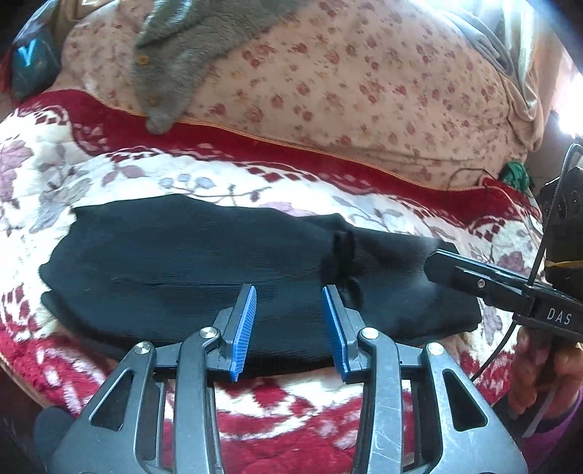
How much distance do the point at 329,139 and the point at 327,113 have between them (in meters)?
0.06

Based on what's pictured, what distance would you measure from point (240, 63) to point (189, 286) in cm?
44.4

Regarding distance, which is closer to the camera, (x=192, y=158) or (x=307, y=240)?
(x=307, y=240)

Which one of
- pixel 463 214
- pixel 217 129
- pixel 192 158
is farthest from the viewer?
pixel 463 214

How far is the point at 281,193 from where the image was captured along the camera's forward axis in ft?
0.99

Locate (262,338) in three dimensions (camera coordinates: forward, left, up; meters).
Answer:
(0.149, 0.019, -0.072)

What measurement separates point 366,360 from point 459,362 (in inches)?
9.65

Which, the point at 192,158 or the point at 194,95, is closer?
the point at 192,158

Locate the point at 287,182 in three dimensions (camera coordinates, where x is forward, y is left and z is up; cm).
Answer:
(32.9, 0.2, 8.4)

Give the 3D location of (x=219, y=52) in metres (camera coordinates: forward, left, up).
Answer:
(0.317, 0.140, 0.373)

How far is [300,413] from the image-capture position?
14.0cm

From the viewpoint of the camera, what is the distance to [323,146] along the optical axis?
43.6 cm

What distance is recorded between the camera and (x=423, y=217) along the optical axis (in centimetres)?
37.2

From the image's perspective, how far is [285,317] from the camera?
165 millimetres

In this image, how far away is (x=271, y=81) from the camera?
0.37 m

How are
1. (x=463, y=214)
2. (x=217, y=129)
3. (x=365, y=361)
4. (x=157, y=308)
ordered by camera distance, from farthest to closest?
(x=463, y=214), (x=217, y=129), (x=157, y=308), (x=365, y=361)

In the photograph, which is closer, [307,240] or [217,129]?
[307,240]

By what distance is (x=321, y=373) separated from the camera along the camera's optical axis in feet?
0.53

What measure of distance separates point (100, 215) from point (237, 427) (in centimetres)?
22.1

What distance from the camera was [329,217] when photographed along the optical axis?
24.2cm

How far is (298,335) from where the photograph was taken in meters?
0.16

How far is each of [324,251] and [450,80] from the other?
2.052 ft

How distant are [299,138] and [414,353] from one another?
1.436 feet
